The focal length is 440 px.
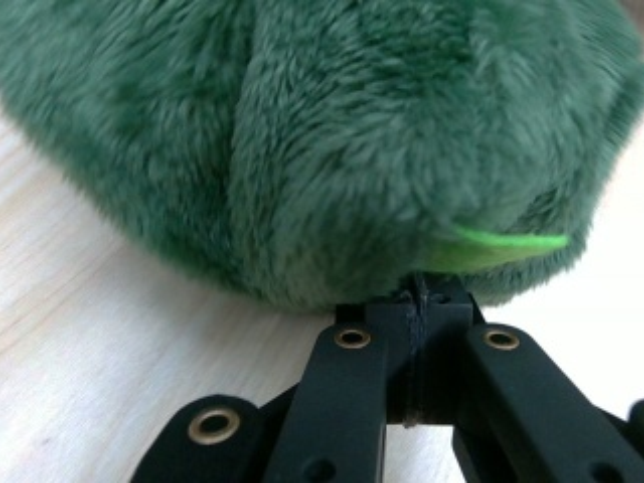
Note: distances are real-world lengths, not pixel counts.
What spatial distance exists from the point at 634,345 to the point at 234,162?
0.395 ft

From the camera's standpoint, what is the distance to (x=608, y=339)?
11.8cm

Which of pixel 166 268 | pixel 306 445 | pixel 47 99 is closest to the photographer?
pixel 306 445

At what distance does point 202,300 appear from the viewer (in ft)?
0.374

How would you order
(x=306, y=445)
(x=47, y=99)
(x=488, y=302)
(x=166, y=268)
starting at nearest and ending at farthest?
1. (x=306, y=445)
2. (x=47, y=99)
3. (x=488, y=302)
4. (x=166, y=268)

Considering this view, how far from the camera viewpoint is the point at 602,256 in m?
0.131

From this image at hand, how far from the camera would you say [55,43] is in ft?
0.230

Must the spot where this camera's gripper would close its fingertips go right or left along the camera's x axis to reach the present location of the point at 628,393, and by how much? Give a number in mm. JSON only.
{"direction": "right", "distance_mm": 63}

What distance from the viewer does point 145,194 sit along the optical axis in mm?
72

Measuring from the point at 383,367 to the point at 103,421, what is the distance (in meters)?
0.069

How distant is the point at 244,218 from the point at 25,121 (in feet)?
0.121

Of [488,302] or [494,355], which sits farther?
[488,302]

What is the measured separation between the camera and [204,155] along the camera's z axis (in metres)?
0.082

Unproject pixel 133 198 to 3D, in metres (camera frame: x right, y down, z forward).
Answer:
(-0.030, -0.007, 0.072)

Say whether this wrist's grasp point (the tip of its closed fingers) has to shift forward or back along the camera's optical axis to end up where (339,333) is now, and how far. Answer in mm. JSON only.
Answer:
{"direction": "back", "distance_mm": 39}

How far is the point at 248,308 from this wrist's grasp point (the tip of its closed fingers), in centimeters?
3.9

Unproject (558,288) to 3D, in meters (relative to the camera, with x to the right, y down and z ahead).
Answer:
(0.071, 0.014, 0.124)

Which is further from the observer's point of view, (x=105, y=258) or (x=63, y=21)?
(x=105, y=258)

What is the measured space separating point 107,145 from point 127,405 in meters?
0.061

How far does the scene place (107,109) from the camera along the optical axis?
69 mm

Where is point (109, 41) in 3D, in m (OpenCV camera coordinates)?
(-0.032, -0.030, 0.068)

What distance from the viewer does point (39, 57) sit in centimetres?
7.1

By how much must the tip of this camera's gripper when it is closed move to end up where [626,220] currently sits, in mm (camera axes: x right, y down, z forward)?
(84, -15, 27)

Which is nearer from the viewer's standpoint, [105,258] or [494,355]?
[494,355]

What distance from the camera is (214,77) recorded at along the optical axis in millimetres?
78

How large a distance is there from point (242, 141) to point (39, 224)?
0.079 meters

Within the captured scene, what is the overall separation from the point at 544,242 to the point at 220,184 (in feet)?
0.186
